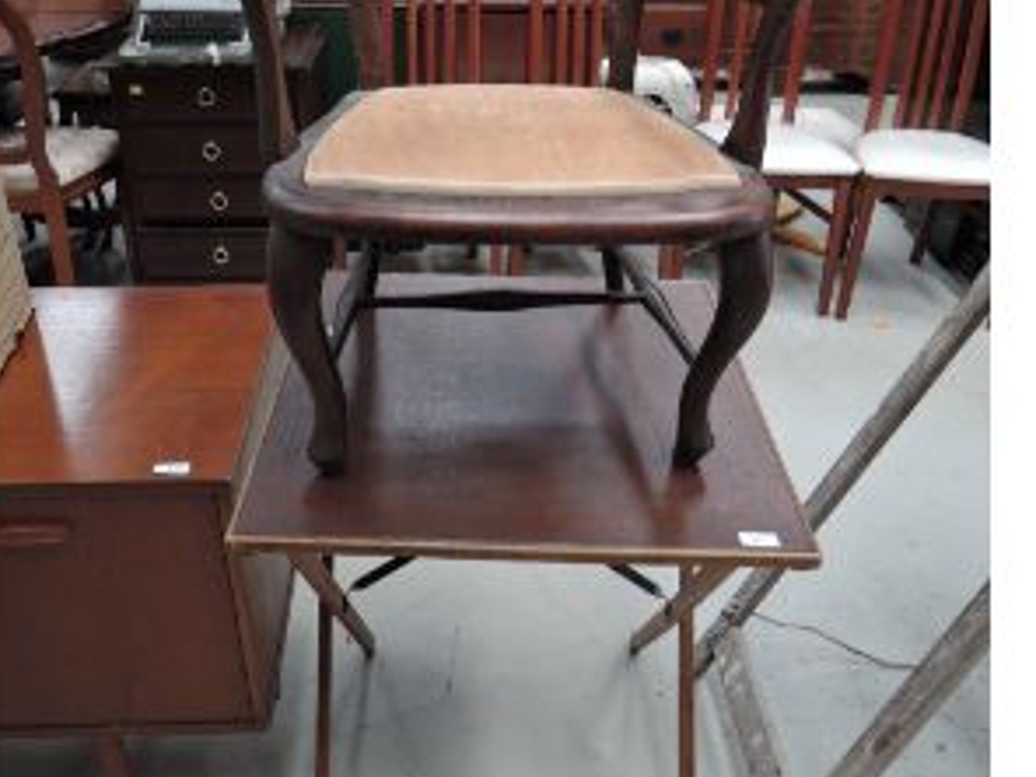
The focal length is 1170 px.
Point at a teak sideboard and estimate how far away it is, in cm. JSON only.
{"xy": [127, 519], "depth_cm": 133.4}
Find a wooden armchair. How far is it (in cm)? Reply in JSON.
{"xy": [502, 124], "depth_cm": 130.3}
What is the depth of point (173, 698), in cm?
147.9
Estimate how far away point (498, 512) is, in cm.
117.0
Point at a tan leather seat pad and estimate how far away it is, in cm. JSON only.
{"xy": [512, 145], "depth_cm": 123.0}
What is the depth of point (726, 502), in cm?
119.7
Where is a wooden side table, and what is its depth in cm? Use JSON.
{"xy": [523, 474], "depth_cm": 122.5}
